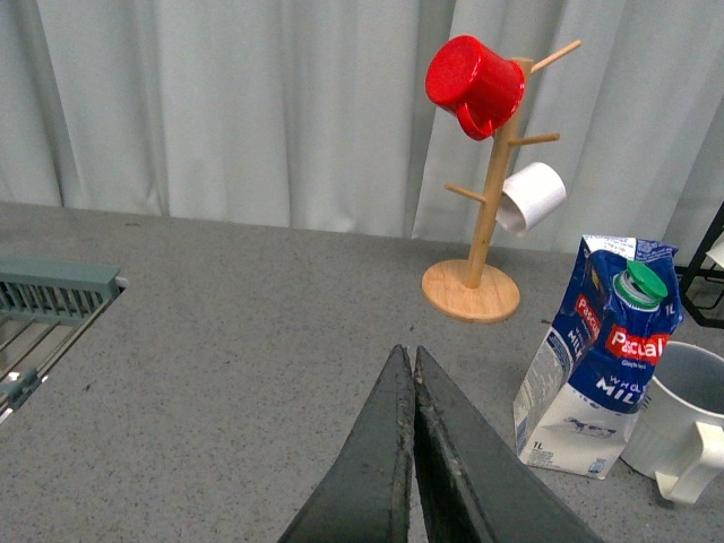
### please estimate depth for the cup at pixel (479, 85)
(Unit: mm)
402 mm

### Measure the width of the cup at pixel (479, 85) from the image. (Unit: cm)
9.1 cm

